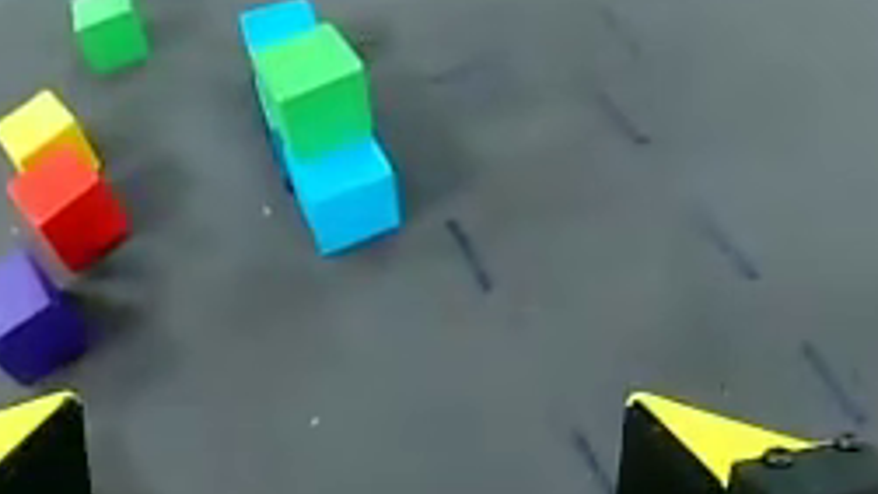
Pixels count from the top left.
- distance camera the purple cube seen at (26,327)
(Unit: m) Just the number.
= 0.217
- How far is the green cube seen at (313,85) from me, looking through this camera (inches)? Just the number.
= 9.1
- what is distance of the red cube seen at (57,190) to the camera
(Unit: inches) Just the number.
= 9.9
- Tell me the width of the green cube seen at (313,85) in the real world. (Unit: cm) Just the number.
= 3.2
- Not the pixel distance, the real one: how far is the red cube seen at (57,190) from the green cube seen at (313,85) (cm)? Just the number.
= 10.5
